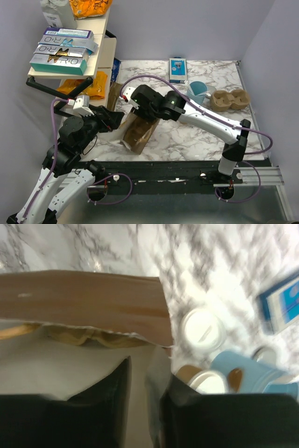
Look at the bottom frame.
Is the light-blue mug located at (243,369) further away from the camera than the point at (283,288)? no
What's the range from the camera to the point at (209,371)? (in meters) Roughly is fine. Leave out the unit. 0.37
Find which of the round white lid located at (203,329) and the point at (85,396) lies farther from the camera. round white lid located at (203,329)
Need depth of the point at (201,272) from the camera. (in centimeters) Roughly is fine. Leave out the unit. 42
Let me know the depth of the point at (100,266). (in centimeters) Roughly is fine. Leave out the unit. 35
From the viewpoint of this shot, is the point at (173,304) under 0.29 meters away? no
